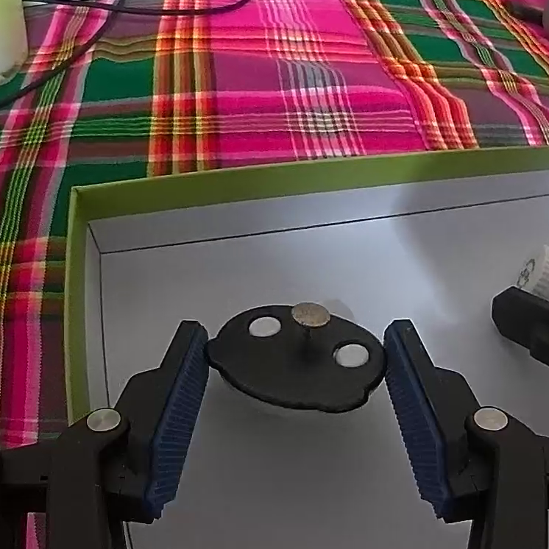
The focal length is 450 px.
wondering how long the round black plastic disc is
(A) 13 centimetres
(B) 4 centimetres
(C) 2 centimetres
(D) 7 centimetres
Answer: (B) 4 centimetres
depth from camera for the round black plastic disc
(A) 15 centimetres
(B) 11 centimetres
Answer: (B) 11 centimetres
